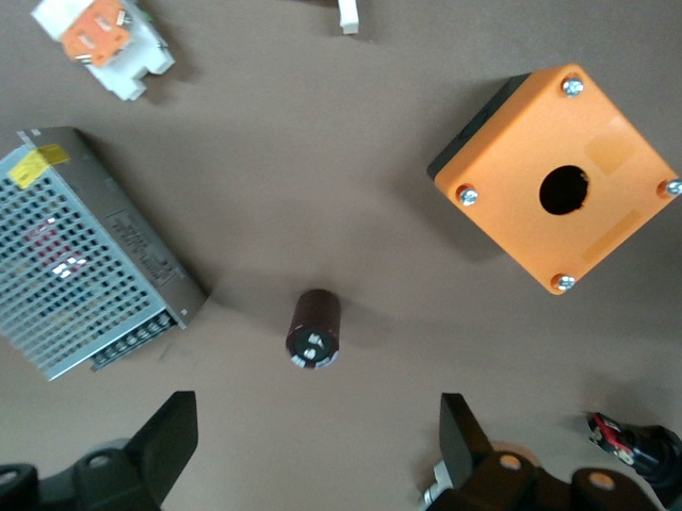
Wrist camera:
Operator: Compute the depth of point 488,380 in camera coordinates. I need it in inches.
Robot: 11.3 in
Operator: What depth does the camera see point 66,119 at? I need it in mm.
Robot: 233 mm
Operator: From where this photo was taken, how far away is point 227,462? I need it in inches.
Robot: 12.8 in
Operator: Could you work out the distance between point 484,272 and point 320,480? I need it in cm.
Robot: 21.2 cm
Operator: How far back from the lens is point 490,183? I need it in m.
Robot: 0.177 m
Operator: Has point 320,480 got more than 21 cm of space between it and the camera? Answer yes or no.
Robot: Yes
